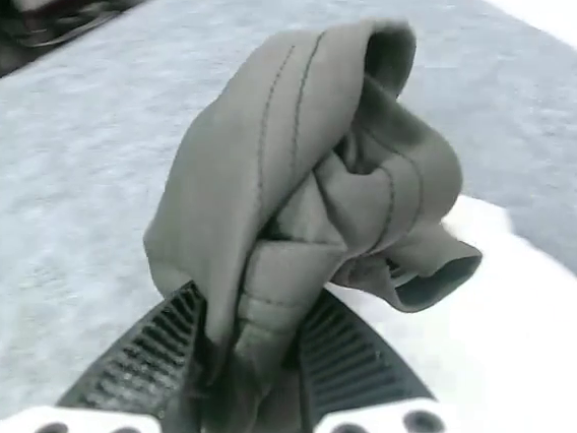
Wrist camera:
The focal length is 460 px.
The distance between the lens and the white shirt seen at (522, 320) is 26 cm.
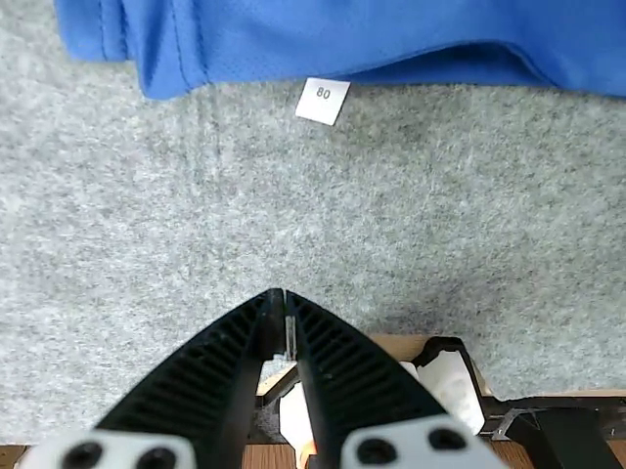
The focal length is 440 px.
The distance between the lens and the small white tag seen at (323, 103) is 15 cm.
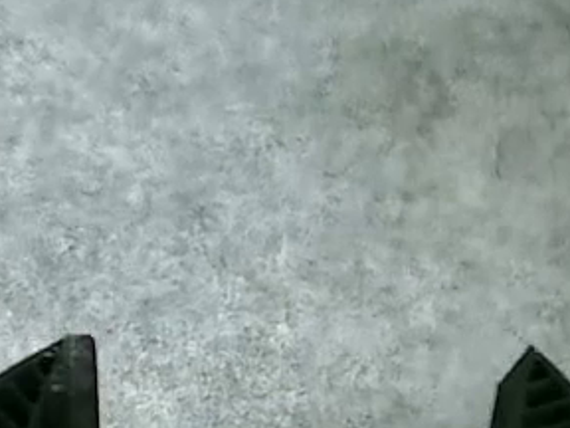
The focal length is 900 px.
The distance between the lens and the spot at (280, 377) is 24 cm.
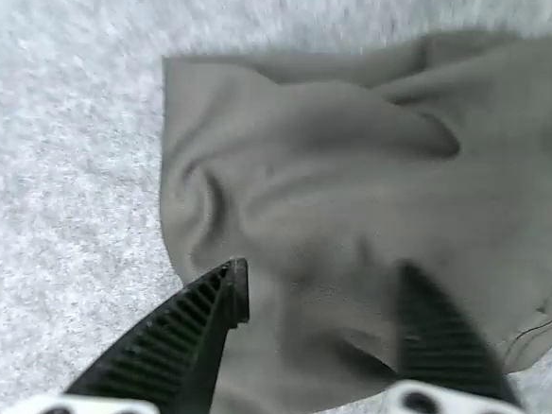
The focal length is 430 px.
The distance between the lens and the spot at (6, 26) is 17 cm.
